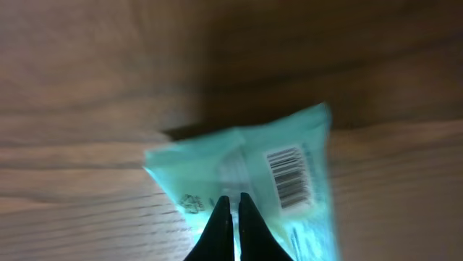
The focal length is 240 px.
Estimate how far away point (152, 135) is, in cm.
12.5
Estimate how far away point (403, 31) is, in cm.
11.0
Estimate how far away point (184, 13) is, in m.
0.114
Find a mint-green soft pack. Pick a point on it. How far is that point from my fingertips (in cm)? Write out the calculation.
Where the fingertips would meet: at (228, 215), depth ≈ 9.5 cm
Mint-green soft pack: at (262, 160), depth ≈ 11.8 cm
Forward = object depth − fingertip depth = 11.8 − 9.5 = 2.3 cm
Right of the fingertips ≈ 1.7 cm
Down from the fingertips ≈ -1.9 cm
Distance = √(forward² + right² + down²) = √(2.3² + 1.7² + (-1.9)²) = 3.4 cm
